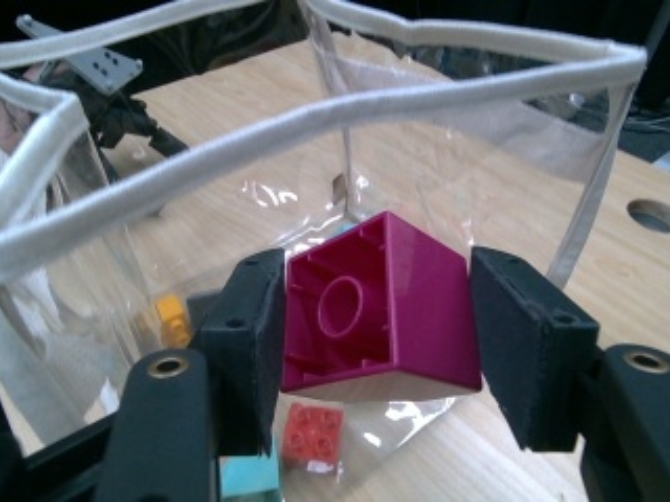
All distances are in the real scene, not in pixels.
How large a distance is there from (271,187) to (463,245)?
0.215 metres

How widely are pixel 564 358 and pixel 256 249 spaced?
0.335m

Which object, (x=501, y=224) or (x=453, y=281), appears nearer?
(x=453, y=281)

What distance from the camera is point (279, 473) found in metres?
0.235

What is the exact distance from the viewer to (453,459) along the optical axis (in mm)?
268

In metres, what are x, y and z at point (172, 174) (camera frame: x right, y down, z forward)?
(-0.041, -0.020, 0.116)

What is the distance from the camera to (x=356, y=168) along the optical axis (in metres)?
0.383

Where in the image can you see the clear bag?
(210, 134)

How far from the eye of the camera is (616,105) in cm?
18.0

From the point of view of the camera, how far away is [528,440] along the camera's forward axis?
0.076 meters

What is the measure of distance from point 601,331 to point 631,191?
0.192 m

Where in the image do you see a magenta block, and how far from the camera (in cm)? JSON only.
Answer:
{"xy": [377, 304], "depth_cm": 9.8}

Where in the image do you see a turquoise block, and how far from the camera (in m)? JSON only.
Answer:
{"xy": [248, 477], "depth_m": 0.229}

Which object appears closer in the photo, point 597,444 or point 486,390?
point 597,444

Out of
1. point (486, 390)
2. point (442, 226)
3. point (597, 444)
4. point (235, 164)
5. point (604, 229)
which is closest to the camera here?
point (597, 444)

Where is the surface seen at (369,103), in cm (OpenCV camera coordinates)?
(1.1, -4.8, 14.7)

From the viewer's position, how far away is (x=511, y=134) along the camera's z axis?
22.8 centimetres

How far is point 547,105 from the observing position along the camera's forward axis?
0.677ft

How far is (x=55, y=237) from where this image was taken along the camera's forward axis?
10.1 cm

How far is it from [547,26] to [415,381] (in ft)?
6.221
